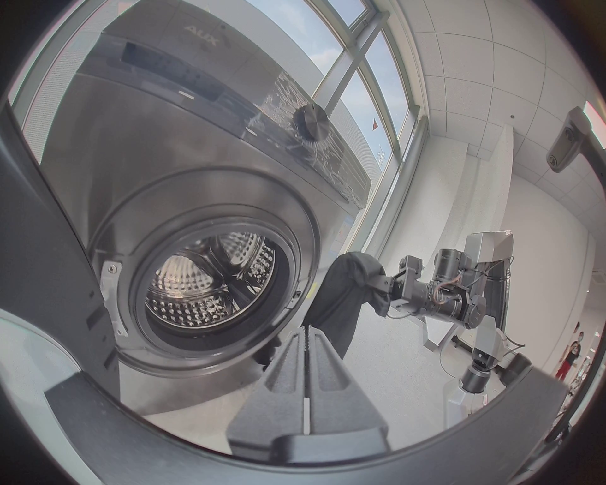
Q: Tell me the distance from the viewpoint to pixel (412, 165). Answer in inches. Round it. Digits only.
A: 71
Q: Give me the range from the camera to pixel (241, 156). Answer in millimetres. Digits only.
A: 183
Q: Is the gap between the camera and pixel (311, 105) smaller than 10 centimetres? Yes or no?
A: no
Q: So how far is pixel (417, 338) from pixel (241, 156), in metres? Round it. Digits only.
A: 2.16
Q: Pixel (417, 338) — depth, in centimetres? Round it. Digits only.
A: 142
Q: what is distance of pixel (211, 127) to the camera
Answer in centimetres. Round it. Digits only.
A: 14
